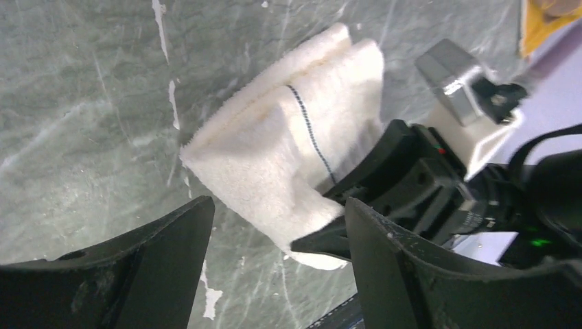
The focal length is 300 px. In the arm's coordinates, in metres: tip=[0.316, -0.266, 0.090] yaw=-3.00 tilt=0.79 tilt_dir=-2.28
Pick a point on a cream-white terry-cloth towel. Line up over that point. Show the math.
Cream-white terry-cloth towel: at (287, 136)
Going straight down, the gripper lands at: (239, 173)
Error right in the picture ≈ 0.041 m
Error up in the picture ≈ 0.014 m
Picture right, in the arm's axes = (cos(yaw), sin(yaw)) = (cos(-3.00), sin(-3.00)) = (-0.990, -0.141)
Picture up, in the arm's axes = (-sin(yaw), cos(yaw)) = (0.141, -0.990)
Move = error right × picture right + error up × picture up = 0.041 × (-0.990, -0.141) + 0.014 × (0.141, -0.990) = (-0.039, -0.020) m
New position = tip + move = (0.316, -0.266) + (-0.039, -0.020) = (0.277, -0.286) m
Length of the move = √((-0.039)² + (-0.020)²) = 0.044 m
Lined up before the move (within 0.02 m)? 0.044 ≥ 0.02, so no
